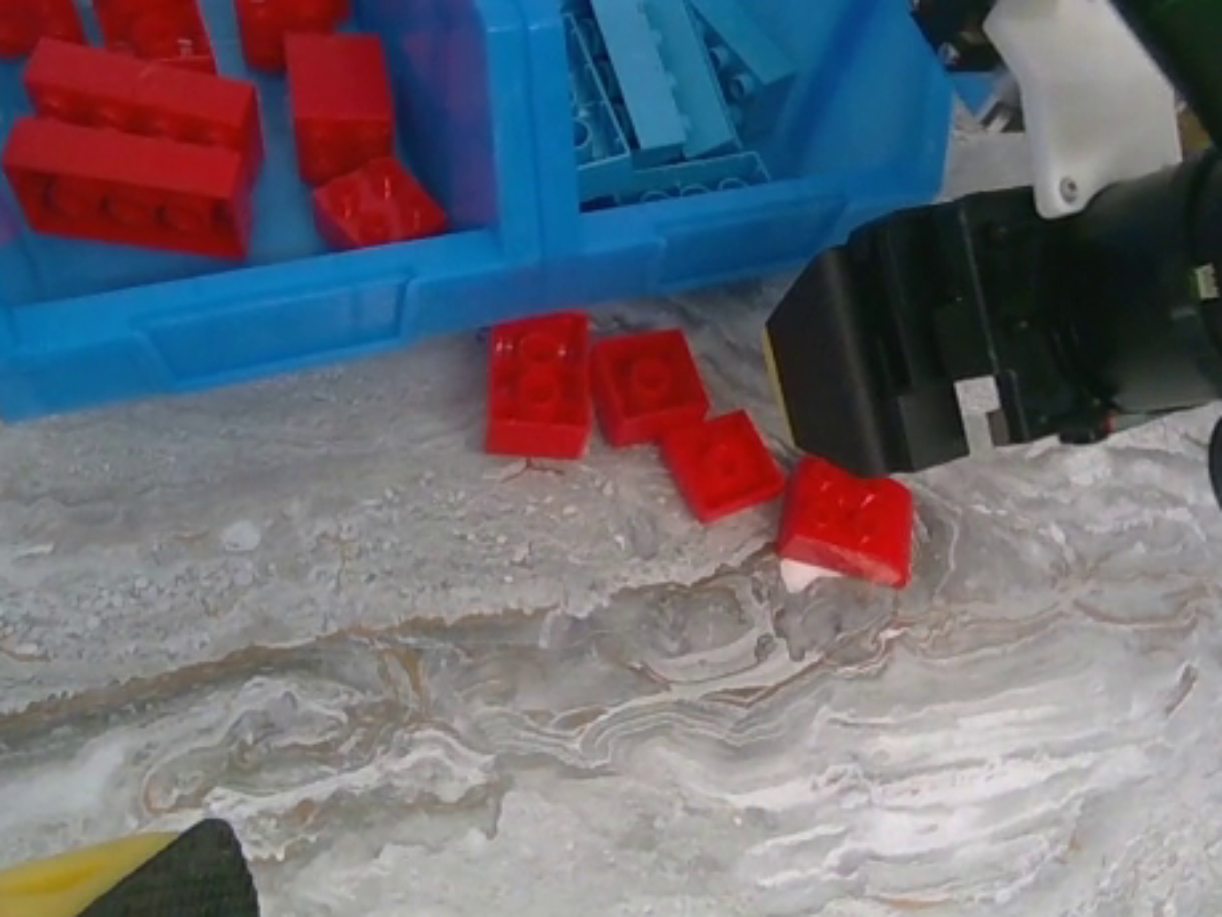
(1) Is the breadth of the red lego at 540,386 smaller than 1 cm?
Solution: No.
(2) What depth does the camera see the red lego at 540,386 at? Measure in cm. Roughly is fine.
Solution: Around 34 cm.
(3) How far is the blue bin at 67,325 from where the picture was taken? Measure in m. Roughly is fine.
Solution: Around 0.27 m.
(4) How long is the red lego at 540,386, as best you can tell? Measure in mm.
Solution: Around 47 mm.
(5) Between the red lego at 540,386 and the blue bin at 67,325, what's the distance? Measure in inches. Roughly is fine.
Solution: Around 5 in.
